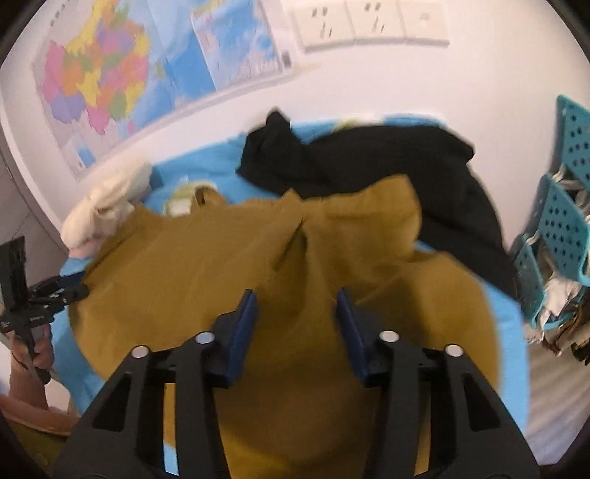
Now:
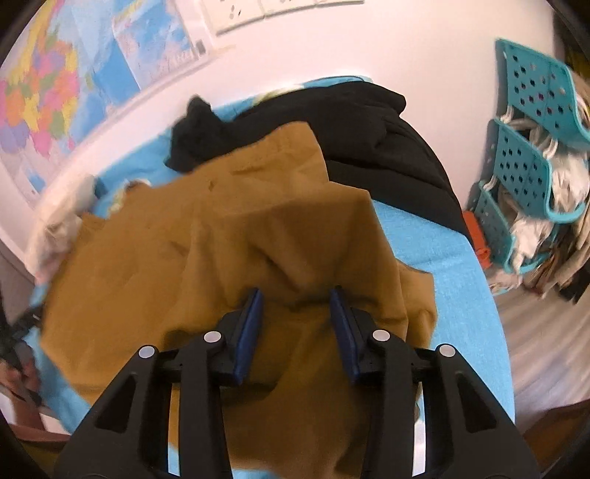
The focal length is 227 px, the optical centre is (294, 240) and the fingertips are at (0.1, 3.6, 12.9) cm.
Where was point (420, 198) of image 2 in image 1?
[487, 262]
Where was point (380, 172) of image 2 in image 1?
[457, 233]
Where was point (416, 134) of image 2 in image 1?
[487, 194]
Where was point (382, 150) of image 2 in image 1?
[461, 211]
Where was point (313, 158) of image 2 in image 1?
[413, 217]
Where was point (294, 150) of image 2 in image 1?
[396, 207]
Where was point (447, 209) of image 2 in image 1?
[506, 274]
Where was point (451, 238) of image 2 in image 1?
[507, 303]
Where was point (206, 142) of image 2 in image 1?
[285, 162]
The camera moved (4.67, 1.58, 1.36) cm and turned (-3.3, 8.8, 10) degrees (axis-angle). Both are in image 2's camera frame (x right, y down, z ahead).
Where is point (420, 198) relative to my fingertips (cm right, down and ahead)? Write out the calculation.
Same point in image 1: (487, 262)
Lens distortion: too large to triangulate
Estimated depth ≈ 15.3 cm
Right of the camera ≈ 9.7 cm
Down from the camera ≈ -3.2 cm
Offset = (right, down, depth) - fingertips = (9.7, -3.2, 15.3) - (0.1, 3.6, 12.9) = (9.6, -6.8, 2.4) cm
If I closed now, would that point be between the fingertips? no
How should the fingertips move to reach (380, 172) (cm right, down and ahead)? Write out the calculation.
Same point in image 1: (457, 233)
Lens distortion: too large to triangulate
Estimated depth ≈ 16.9 cm
Right of the camera ≈ 7.0 cm
Down from the camera ≈ -5.5 cm
Offset = (right, down, depth) - fingertips = (7.0, -5.5, 16.9) - (0.1, 3.6, 12.9) = (6.9, -9.1, 4.0) cm
If I closed now, would that point be between the fingertips? no
